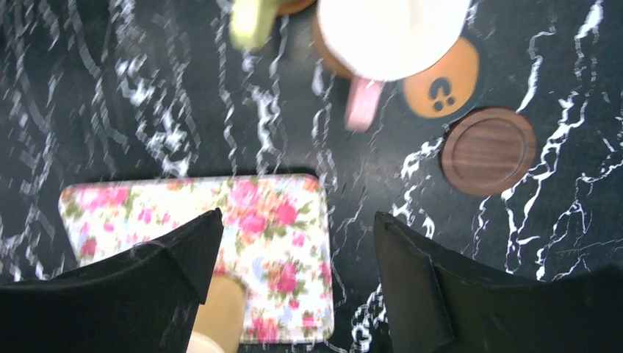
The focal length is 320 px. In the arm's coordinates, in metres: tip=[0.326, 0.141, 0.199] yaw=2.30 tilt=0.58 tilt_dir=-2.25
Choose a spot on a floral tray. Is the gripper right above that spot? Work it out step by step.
Floral tray: pixel (117, 215)
Where the gripper would land: (320, 143)
Gap right in the image ≈ -0.234 m
Gap up in the image ≈ -0.085 m
Image right, in the arm's axes = (cos(yaw), sin(yaw)) = (cos(2.30), sin(2.30)) = (-0.666, 0.746)
Image up, in the arm's axes = (-sin(yaw), cos(yaw)) = (-0.746, -0.666)
Move = gap right · image right + gap up · image up = -0.234 · (-0.666, 0.746) + (-0.085) · (-0.746, -0.666) = (0.219, -0.118) m
New position = tip + move = (0.326, 0.141) + (0.219, -0.118) = (0.545, 0.023) m
Distance to move = √(0.219² + (-0.118)²) = 0.249 m
Lined up (within 0.02 m)? 0.249 ≥ 0.02, so no
